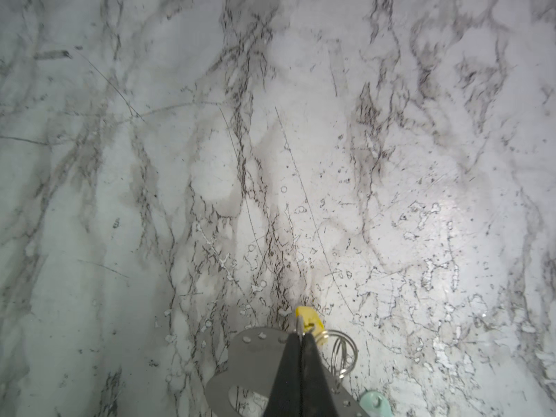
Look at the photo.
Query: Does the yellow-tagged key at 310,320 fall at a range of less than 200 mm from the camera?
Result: yes
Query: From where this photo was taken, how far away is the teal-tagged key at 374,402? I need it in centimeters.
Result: 15.5 cm
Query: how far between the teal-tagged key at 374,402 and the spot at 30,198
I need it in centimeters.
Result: 34.5 cm
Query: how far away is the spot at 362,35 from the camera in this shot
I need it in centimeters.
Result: 22.0 cm
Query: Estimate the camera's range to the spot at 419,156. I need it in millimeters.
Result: 185 mm
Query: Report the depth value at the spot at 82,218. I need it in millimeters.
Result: 232 mm
